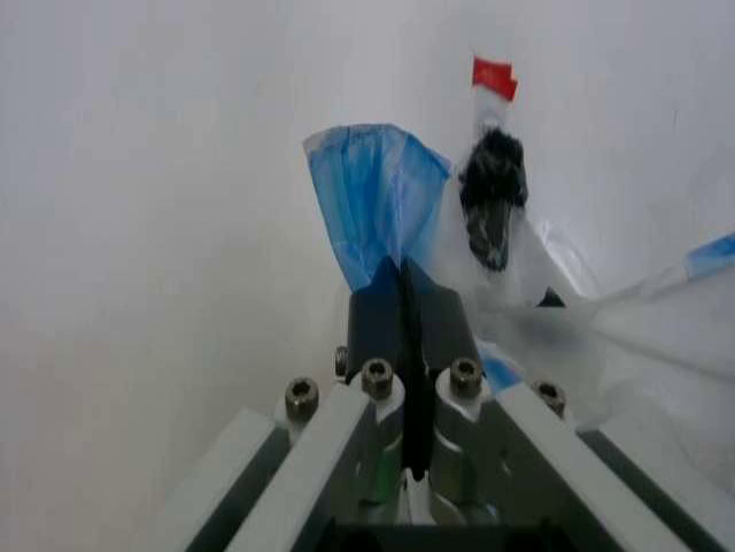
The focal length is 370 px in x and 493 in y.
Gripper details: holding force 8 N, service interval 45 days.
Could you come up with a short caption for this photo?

Gripper pinching blue plastic film

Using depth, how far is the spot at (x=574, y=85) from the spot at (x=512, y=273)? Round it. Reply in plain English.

roughly 0.20 meters

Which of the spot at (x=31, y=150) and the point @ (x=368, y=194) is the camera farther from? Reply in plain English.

Probably the spot at (x=31, y=150).

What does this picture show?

A robotic gripper with dark fingertips is pinching a piece of thin plastic over a pale surface, with more crumpled clear plastic and a black bunched-up piece lying to the right.

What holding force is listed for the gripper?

8 N

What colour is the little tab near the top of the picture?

The little tab near the top is red.

